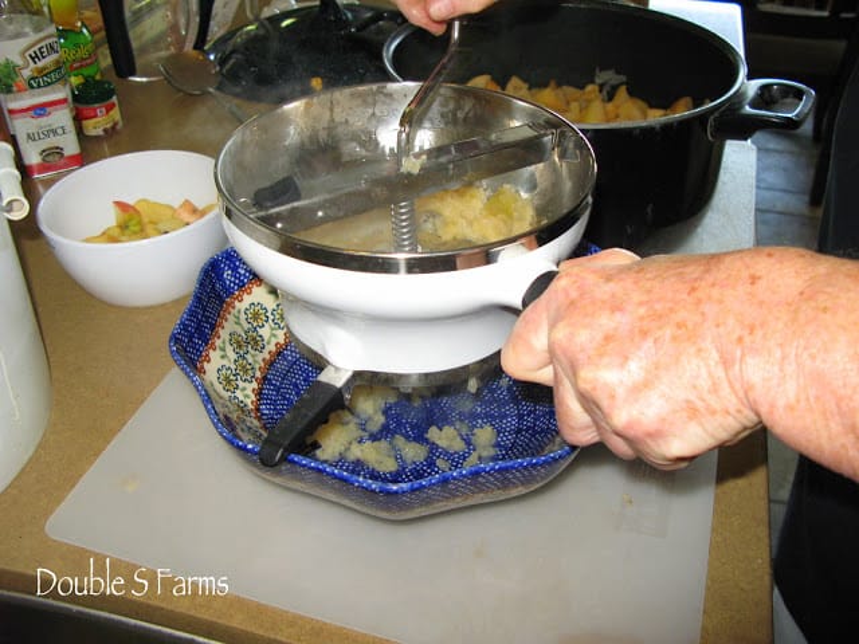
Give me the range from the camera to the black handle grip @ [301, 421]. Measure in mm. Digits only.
718

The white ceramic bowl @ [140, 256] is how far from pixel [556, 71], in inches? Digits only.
18.2

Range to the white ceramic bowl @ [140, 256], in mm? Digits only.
916

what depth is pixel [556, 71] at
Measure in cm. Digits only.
115.5

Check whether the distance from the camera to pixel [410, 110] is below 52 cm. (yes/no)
no

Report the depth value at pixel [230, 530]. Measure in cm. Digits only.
80.6

